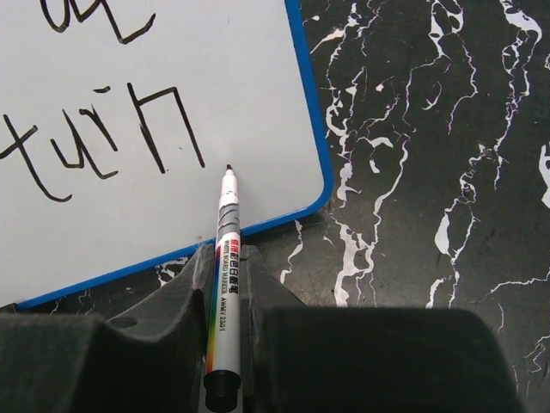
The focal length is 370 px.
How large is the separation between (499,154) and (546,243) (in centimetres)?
6.4

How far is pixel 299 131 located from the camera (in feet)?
0.656

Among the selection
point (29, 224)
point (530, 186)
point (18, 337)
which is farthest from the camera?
point (530, 186)

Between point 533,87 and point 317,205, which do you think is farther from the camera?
point 533,87

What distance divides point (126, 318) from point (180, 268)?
0.595 feet

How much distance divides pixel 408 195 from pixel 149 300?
211 mm

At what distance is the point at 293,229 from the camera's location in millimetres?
256

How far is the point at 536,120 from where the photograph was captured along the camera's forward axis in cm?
26.9

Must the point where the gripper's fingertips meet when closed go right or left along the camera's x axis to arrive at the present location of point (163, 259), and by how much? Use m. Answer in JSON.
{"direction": "left", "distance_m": 0.051}

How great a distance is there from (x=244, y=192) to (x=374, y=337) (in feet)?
0.606

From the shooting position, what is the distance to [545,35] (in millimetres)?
295

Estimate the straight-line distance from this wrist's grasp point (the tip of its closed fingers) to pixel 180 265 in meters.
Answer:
0.112

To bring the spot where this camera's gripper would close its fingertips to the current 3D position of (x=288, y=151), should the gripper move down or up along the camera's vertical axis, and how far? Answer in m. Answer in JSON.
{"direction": "up", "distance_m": 0.049}

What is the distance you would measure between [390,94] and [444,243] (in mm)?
119

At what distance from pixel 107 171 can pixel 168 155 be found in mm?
34

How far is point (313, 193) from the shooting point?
22.4 cm

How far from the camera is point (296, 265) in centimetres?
24.7

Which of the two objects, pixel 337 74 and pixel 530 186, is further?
pixel 337 74

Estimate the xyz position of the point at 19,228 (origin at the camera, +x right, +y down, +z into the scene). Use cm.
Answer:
(-14.7, 1.3, 20.1)

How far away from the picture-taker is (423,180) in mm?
261

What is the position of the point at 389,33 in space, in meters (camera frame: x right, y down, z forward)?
(0.093, -0.141, 0.311)

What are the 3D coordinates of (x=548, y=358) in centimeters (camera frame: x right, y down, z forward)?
(15.1, 8.4, 21.5)

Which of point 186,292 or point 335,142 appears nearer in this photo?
point 186,292

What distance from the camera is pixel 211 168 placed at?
20.3 centimetres

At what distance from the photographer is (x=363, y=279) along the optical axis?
0.788 feet

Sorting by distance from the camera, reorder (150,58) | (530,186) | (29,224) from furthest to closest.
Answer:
(530,186) > (29,224) > (150,58)

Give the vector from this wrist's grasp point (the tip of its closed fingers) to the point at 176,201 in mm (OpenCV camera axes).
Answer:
(-37, -22, 62)
